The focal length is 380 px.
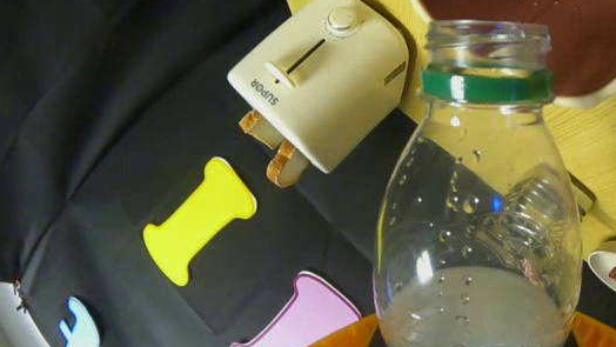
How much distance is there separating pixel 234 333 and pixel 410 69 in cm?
65.8

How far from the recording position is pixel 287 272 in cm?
71.1

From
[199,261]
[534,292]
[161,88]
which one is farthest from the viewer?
[161,88]

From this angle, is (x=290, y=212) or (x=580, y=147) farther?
(x=290, y=212)

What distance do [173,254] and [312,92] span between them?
64.7 cm

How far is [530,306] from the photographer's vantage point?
0.081m

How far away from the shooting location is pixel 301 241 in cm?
71.6

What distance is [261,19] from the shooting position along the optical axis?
99.0cm

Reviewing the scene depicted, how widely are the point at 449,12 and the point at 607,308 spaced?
67.6 centimetres

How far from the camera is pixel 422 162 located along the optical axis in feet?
0.292

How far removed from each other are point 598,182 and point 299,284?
55.1 centimetres

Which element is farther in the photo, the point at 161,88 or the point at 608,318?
the point at 161,88

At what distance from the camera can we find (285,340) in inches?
26.79

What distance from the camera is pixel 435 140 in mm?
87

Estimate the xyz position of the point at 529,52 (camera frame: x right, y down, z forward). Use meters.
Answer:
(0.048, -0.033, 0.073)

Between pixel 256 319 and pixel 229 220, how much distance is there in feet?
0.755

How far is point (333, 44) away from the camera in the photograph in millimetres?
368

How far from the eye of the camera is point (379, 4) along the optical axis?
0.366 metres

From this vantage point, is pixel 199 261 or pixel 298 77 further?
pixel 199 261

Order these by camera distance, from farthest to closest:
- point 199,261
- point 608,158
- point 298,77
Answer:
point 199,261 → point 298,77 → point 608,158

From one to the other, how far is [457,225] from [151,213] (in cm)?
94.0

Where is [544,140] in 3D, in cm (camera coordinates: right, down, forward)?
(5.6, -0.9, 7.9)

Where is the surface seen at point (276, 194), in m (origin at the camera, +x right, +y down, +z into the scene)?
(-0.064, 0.047, 0.768)
